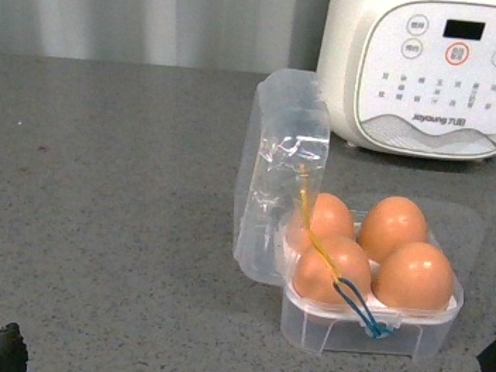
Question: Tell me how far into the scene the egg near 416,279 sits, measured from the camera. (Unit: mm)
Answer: 299

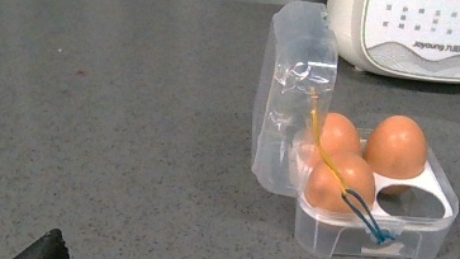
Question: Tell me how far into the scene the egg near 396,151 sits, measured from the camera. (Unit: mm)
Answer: 337

